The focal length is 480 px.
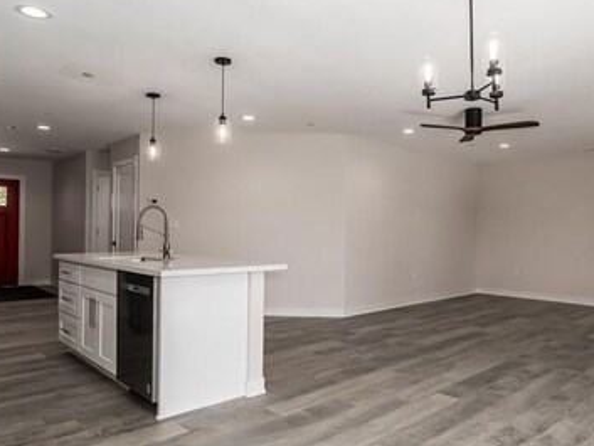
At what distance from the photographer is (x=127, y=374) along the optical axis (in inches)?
132

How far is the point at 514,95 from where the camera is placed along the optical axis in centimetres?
418

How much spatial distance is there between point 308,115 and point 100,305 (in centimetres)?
285

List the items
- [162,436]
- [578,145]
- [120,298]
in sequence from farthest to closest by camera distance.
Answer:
[578,145] → [120,298] → [162,436]

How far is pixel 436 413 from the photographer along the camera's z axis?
2930mm

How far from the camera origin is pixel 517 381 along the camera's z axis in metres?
3.49

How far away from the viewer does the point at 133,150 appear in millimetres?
6928

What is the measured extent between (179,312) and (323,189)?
11.3ft

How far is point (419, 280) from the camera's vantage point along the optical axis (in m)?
7.28

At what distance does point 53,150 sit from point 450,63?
277 inches

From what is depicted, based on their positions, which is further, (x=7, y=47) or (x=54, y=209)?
(x=54, y=209)

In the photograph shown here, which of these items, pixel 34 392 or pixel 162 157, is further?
pixel 162 157

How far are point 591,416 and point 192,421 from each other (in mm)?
2467

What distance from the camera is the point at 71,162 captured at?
8918 millimetres

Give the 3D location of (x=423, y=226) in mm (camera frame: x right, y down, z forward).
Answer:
(2011, 51, 7353)

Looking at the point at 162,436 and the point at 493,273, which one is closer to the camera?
the point at 162,436

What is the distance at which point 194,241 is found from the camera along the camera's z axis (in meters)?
6.52

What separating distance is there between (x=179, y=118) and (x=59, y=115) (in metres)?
1.29

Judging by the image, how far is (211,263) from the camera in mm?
3454

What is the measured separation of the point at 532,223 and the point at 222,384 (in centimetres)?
639

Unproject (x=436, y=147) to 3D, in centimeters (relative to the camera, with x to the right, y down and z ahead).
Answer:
(209, -112, 690)

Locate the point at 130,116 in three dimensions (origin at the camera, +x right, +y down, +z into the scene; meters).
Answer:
(-1.86, -1.21, 5.78)

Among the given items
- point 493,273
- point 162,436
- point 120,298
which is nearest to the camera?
point 162,436
